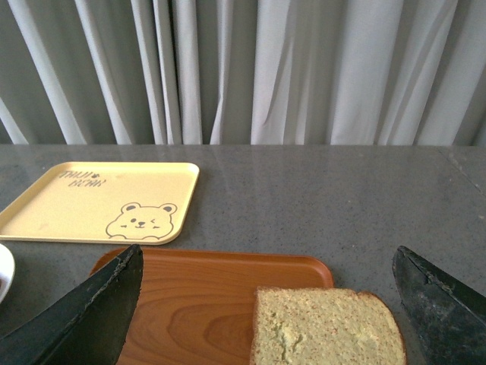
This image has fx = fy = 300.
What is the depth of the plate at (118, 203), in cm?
52.2
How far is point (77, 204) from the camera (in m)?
0.528
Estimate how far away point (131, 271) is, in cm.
8.9
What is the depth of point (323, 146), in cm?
70.6
